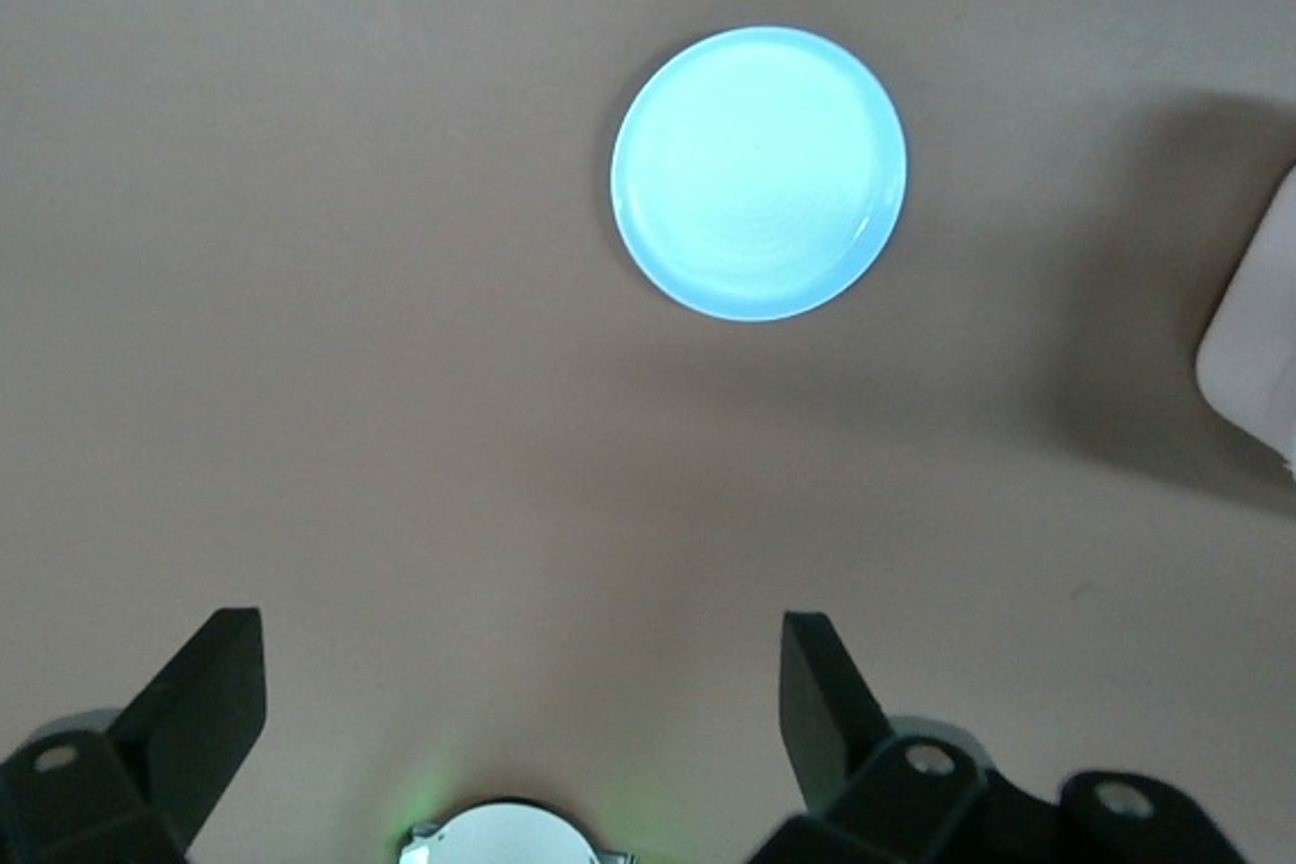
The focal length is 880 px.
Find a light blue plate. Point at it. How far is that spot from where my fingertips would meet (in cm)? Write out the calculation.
Where the fingertips would meet: at (521, 661), depth ≈ 16.4 cm
Light blue plate: at (759, 171), depth ≈ 57.0 cm
Ahead = object depth − fingertip depth = 57.0 − 16.4 = 40.6 cm
Right of the fingertips ≈ 12.8 cm
Down from the fingertips ≈ -16.5 cm
Straight-line distance = √(ahead² + right² + down²) = √(40.6² + 12.8² + (-16.5)²) = 45.7 cm
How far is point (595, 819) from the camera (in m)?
0.72
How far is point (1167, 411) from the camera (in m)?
0.61
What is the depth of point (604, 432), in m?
0.63
